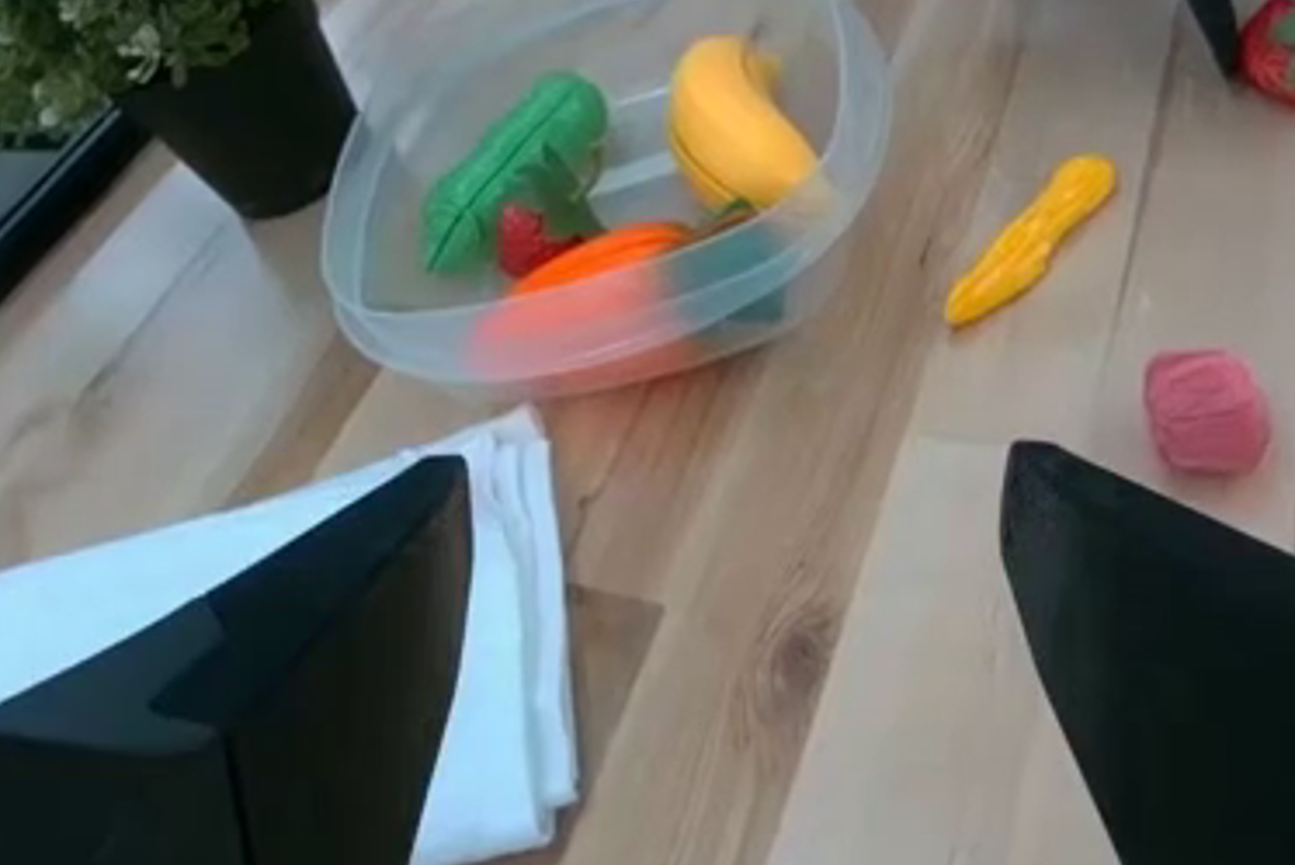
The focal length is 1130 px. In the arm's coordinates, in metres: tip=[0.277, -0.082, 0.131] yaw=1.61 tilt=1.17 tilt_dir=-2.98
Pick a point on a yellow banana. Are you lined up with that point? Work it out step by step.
Yellow banana: at (1012, 269)
Going straight down, the gripper lands: below the picture
Gap right in the picture ~ 0.059 m
Gap up in the picture ~ 0.162 m
Picture right, in the arm's axes = (cos(yaw), sin(yaw)) = (cos(1.61), sin(1.61)) = (-0.039, 0.999)
Picture up, in the arm's axes = (-sin(yaw), cos(yaw)) = (-0.999, -0.039)
Move = gap right * picture right + gap up * picture up = 0.059 * (-0.039, 0.999) + 0.162 * (-0.999, -0.039) = (-0.164, 0.053) m
Goal = tip + move = (0.277, -0.082) + (-0.164, 0.053) = (0.113, -0.029) m
Length of the move = sqrt((-0.164)**2 + 0.053**2) = 0.172 m
Lined up (within 0.02 m)? 0.172 >= 0.02, so no
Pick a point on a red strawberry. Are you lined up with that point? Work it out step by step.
Red strawberry: at (525, 244)
Going straight down, the gripper lands: below the picture
Gap right in the picture ~ -0.078 m
Gap up in the picture ~ 0.200 m
Picture right, in the arm's axes = (cos(yaw), sin(yaw)) = (cos(1.61), sin(1.61)) = (-0.039, 0.999)
Picture up, in the arm's axes = (-sin(yaw), cos(yaw)) = (-0.999, -0.039)
Move = gap right * picture right + gap up * picture up = -0.078 * (-0.039, 0.999) + 0.200 * (-0.999, -0.039) = (-0.197, -0.086) m
Goal = tip + move = (0.277, -0.082) + (-0.197, -0.086) = (0.080, -0.168) m
Length of the move = sqrt((-0.197)**2 + (-0.086)**2) = 0.215 m
Lined up (within 0.02 m)? 0.215 >= 0.02, so no
